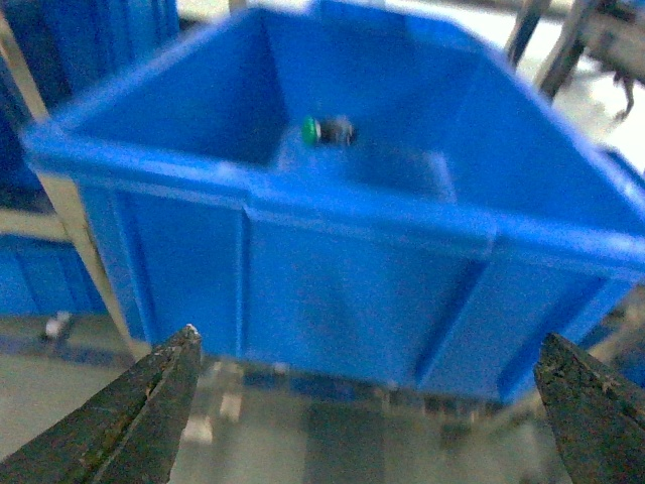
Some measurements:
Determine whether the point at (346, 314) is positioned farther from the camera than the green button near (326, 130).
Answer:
No
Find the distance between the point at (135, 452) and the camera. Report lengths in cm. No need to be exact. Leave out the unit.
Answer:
7
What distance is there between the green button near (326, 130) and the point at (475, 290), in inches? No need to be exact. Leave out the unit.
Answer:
16
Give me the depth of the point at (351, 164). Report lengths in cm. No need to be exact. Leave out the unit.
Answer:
57
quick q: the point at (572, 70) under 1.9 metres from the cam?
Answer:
Yes
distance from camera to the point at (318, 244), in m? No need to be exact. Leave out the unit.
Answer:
0.21
